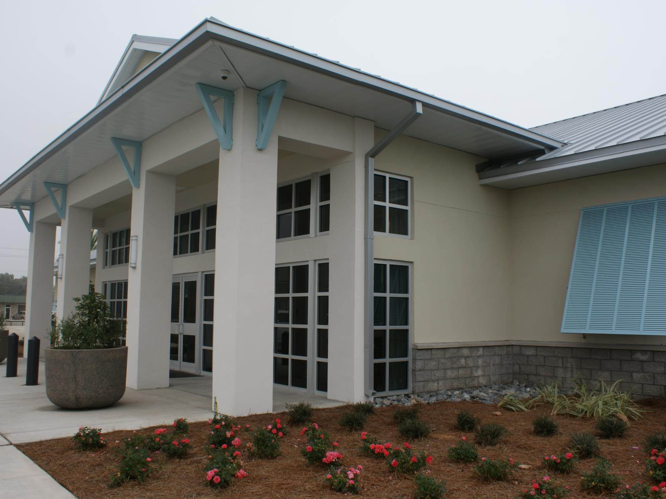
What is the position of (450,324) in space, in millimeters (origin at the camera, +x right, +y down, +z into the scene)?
(2173, 1388, 10368)

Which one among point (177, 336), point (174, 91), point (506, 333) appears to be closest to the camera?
point (174, 91)

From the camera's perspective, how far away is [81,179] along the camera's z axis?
43.4ft

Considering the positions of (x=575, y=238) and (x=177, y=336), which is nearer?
(x=575, y=238)

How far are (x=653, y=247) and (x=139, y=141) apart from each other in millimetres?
9227

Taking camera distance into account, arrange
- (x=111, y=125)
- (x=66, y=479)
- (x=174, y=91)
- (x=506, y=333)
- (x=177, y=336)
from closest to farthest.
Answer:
(x=66, y=479), (x=174, y=91), (x=111, y=125), (x=506, y=333), (x=177, y=336)

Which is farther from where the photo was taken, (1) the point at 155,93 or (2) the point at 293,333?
(2) the point at 293,333

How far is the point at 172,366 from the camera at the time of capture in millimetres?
13882

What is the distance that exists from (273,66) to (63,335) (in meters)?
4.79

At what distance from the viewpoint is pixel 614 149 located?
30.5 feet

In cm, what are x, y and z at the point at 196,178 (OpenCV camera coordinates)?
(-302, -157, 1241)

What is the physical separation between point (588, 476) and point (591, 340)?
5.97 m

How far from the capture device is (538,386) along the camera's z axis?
413 inches

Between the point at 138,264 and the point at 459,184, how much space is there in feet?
20.3

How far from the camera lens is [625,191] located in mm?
10009

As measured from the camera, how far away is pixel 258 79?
24.5ft

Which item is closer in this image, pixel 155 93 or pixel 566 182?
pixel 155 93

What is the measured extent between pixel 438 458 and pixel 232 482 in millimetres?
2089

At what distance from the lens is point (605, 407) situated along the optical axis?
7.79 metres

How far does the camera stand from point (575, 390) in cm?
969

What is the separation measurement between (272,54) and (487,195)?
20.2 feet

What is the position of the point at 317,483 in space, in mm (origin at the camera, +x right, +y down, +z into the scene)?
(-128, 1979, 4738)

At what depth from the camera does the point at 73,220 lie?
14014 millimetres
